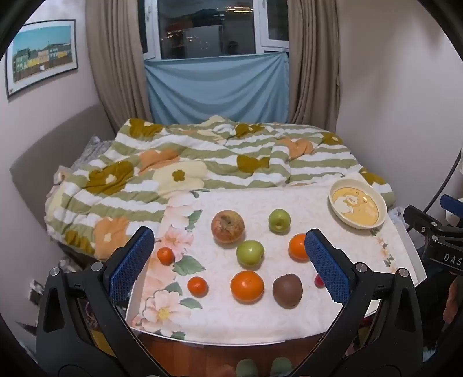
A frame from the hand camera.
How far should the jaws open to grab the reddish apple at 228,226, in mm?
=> 70 millimetres
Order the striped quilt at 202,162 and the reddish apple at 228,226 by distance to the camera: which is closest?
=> The reddish apple
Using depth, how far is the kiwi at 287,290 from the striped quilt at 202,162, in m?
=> 0.75 metres
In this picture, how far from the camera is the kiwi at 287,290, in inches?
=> 10 inches
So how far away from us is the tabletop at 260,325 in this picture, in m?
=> 0.23 metres
